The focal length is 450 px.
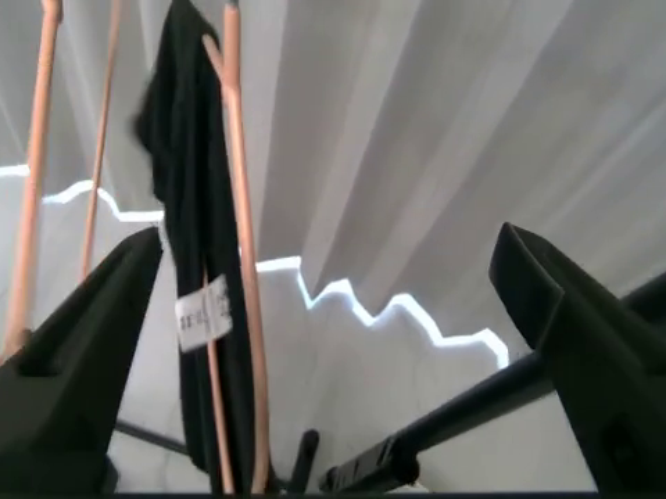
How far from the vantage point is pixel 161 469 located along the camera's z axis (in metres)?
0.93

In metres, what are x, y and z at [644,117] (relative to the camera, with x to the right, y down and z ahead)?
(0.441, -0.188, 0.672)

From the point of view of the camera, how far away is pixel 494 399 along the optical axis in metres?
0.27

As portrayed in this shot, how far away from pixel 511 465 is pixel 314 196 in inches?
31.61

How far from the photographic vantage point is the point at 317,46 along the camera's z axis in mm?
714

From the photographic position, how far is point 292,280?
4.055 ft

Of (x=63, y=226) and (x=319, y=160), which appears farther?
(x=63, y=226)

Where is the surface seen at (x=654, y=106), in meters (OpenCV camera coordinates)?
(0.443, -0.199, 0.656)

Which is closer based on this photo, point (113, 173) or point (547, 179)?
point (547, 179)

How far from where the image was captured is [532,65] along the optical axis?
649mm

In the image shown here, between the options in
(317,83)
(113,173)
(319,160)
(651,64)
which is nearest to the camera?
(651,64)

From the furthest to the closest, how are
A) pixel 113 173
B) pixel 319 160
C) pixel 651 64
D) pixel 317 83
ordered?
pixel 113 173, pixel 319 160, pixel 317 83, pixel 651 64

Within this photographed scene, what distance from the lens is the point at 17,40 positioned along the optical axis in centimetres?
84.0

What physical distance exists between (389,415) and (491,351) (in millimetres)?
348

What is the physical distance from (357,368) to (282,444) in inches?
10.42

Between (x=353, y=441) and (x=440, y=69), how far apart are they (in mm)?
813

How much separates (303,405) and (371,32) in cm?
81.1

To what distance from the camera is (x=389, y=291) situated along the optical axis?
3.695 feet

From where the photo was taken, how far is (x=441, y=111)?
0.75 m

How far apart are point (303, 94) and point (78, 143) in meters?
0.64

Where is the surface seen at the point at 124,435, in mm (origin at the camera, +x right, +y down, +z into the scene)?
(-457, 409, 940)

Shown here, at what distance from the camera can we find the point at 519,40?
0.63 metres

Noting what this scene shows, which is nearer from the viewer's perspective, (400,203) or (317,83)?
(317,83)
